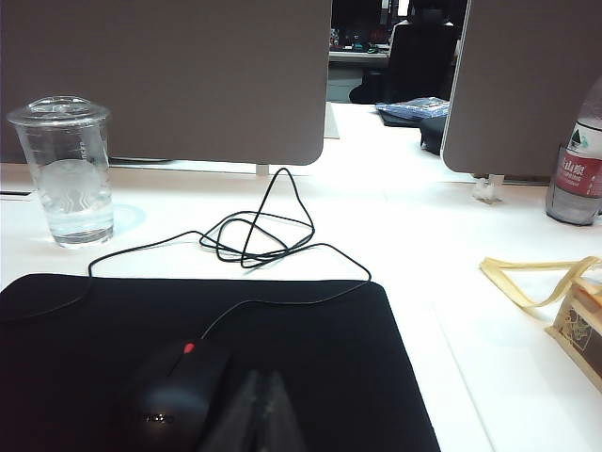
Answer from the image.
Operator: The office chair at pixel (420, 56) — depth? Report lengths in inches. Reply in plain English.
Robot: About 116 inches.
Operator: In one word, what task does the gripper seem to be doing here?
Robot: Reaching
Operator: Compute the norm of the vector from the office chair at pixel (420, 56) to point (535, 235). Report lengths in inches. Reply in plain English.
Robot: 107 inches
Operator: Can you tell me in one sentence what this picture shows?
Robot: A white desk holds a black computer mouse with a tangled cord on a black mouse pad, with a clear lidded cup of water on the left and a bottle and a small box with a yellowish strap on the right.
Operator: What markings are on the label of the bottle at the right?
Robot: White lettering on red
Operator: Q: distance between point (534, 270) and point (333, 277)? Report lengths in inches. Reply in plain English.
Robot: I get 9 inches.
